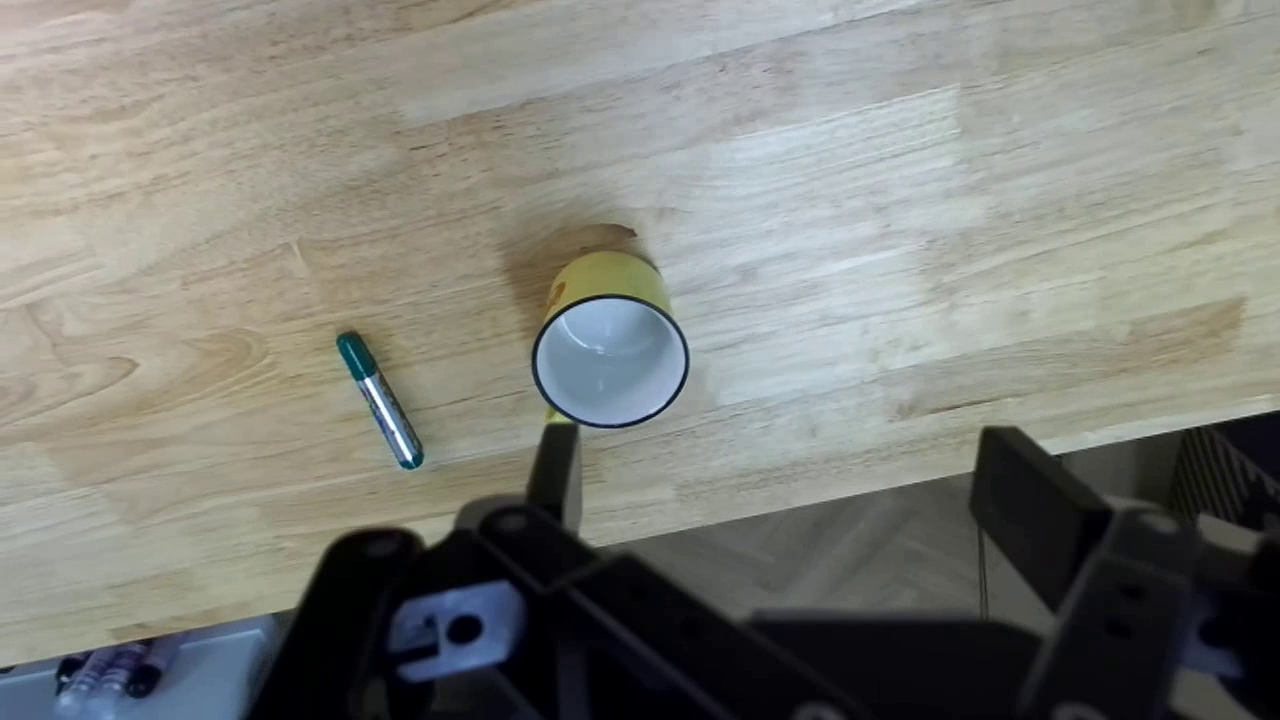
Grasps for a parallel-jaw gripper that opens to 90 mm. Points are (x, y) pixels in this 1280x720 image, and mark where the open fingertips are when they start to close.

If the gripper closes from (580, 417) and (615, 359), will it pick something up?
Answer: Yes

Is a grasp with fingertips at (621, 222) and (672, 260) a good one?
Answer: No

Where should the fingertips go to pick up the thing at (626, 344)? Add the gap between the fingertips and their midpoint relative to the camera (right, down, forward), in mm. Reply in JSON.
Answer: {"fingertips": [[551, 265], [598, 305]], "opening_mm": 39, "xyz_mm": [-42, -48, 453]}

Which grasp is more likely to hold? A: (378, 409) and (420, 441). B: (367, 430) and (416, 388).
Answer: B

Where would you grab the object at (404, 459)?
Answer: [[361, 403], [408, 391]]

